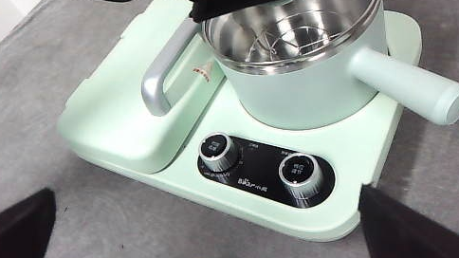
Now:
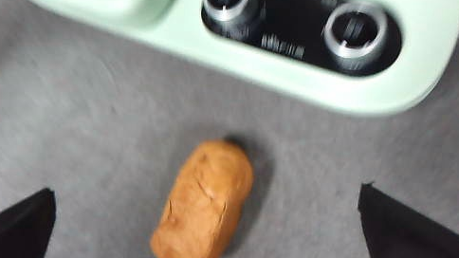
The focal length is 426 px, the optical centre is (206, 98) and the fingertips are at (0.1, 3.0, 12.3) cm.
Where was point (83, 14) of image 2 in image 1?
[113, 162]
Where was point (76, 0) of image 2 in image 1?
[110, 149]
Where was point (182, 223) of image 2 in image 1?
out of view
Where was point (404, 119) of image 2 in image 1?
[351, 253]
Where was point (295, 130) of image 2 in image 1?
out of view
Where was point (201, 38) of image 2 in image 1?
[195, 178]
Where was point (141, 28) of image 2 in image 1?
[153, 174]
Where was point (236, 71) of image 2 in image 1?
[218, 202]
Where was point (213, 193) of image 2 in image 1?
out of view
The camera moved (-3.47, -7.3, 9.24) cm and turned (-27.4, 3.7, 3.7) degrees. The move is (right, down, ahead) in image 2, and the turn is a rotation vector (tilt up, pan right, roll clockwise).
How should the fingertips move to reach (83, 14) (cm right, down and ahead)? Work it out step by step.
Match in image 1: (113, 162)
Lens distortion: small
Corrected for the turn = (113, 162) rotated by (27.4, -3.7, -3.7) degrees = (76, -41)
Shift in y = -41 - 14 = -55 px
Pixels from centre = -41 - 98 = -139 px
Depth = (focal length · move down - pixels from centre · move ahead) / shift = (426 · (-7.3) - (-139) · 9.24) / (-55) = (-3109.8 - (-1284.36)) / (-55) = -1825.44 / (-55) = 33.2 cm
Right of the camera = (x - centre x) · depth / focal length = (83 - 206) · 33.2 / 426 = -9.6 cm
Down from the camera = (y - centre y) · depth / focal length = (14 - 98) · 33.2 / 426 = -6.5 cm
From the fingertips = (right, down, depth) - fingertips = (-9.6, -6.5, 33.2) - (0.1, 3.0, 12.3) = (-9.7, -9.5, 20.9) cm
Is that point where the fingertips would close? no
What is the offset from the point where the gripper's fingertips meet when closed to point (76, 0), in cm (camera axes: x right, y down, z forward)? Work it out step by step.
Match in image 1: (110, 149)
Lens distortion: small
Corrected for the turn = (110, 149) rotated by (27.4, -3.7, -3.7) degrees = (70, -55)
Shift in y = -55 - 0 = -55 px
Pixels from centre = -55 - 98 = -153 px
Depth = (focal length · move down - pixels from centre · move ahead) / shift = (426 · (-7.3) - (-153) · 9.24) / (-55) = (-3109.8 - (-1413.72)) / (-55) = -1696.08 / (-55) = 30.8 cm
Right of the camera = (x - centre x) · depth / focal length = (76 - 206) · 30.8 / 426 = -9.4 cm
Down from the camera = (y - centre y) · depth / focal length = (0 - 98) · 30.8 / 426 = -7.1 cm
From the fingertips = (right, down, depth) - fingertips = (-9.4, -7.1, 30.8) - (0.1, 3.0, 12.3) = (-9.5, -10.1, 18.5) cm
Is that point where the fingertips would close? no
